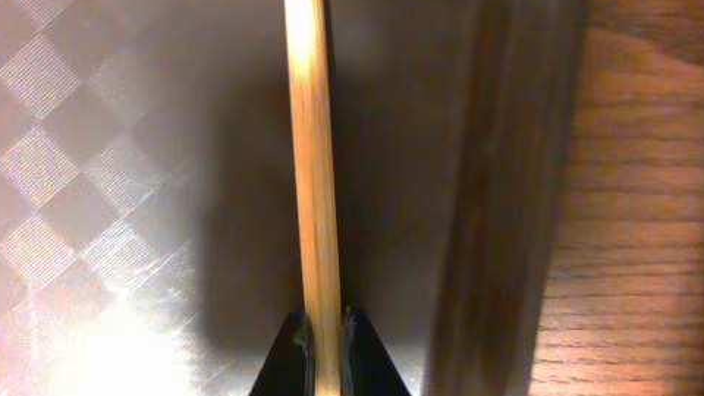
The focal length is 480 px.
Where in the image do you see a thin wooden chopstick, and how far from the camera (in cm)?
(308,104), 9.1 cm

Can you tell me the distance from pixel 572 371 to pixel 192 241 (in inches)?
3.41

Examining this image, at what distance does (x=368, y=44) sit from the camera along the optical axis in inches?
3.62

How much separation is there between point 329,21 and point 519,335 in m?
0.07

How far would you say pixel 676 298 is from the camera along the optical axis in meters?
0.10

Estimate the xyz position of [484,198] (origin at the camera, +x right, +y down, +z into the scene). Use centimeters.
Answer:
(2.7, 0.0, 9.8)

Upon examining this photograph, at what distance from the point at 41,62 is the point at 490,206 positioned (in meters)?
0.10

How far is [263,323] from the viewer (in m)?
0.10

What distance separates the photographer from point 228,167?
0.10 metres

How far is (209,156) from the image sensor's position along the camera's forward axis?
0.09m

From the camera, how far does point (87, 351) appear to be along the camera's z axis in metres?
0.10

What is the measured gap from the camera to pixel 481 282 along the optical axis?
0.332ft

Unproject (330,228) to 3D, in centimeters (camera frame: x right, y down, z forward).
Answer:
(-0.4, 0.6, 9.5)

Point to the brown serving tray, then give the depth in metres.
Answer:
(43, 134), 0.092 metres

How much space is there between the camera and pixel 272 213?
9.7cm

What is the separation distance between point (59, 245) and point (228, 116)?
1.75 inches
